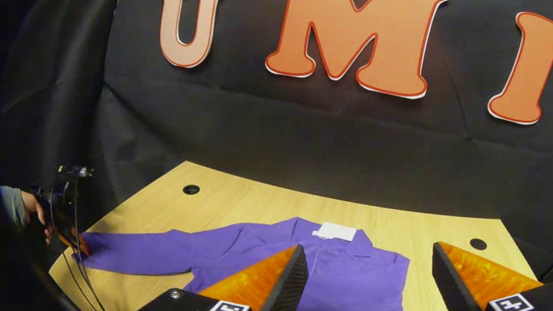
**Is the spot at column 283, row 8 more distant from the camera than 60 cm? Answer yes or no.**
no

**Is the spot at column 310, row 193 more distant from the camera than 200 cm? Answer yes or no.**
no

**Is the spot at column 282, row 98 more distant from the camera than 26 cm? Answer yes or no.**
yes

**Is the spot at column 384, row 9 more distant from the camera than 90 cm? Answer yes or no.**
no

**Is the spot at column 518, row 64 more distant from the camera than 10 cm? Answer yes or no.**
yes

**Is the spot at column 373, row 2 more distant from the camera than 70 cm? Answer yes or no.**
no

